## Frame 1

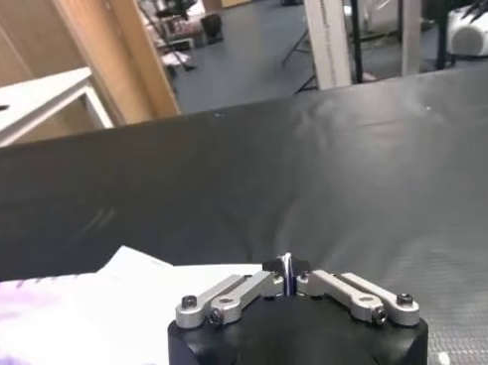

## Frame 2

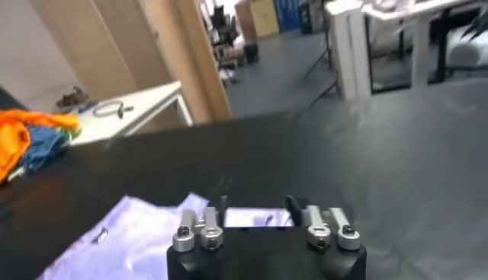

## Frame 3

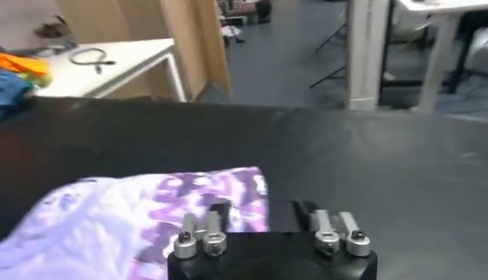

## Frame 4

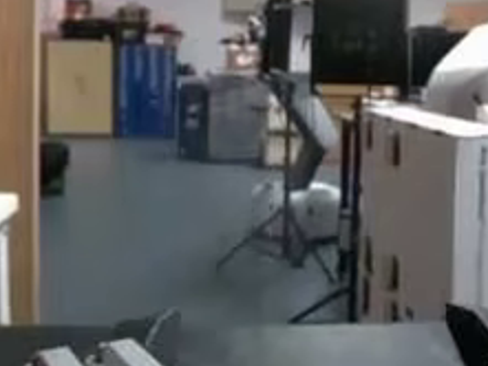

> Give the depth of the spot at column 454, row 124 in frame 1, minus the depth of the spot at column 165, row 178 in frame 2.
-15 centimetres
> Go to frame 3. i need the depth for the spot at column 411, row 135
39 centimetres
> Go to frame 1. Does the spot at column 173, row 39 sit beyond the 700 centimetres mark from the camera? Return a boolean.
false
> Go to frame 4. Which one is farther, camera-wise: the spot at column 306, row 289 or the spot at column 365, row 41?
the spot at column 306, row 289
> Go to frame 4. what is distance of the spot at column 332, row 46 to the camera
229 centimetres
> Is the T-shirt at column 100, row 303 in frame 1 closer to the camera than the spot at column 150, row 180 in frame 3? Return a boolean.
true
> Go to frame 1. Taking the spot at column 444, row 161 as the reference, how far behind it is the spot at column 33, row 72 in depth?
181 centimetres
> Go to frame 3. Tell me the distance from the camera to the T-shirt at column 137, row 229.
28 centimetres
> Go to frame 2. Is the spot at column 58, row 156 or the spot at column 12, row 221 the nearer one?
the spot at column 12, row 221
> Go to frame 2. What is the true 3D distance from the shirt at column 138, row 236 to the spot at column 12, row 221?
41 centimetres
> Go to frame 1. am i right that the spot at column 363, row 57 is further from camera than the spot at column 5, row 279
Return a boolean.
true
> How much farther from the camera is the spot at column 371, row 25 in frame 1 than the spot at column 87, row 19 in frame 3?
90 centimetres
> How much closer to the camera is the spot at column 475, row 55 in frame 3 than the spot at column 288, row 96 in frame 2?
89 centimetres
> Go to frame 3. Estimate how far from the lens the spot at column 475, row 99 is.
179 centimetres
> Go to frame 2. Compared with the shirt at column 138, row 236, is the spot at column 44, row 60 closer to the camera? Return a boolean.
false
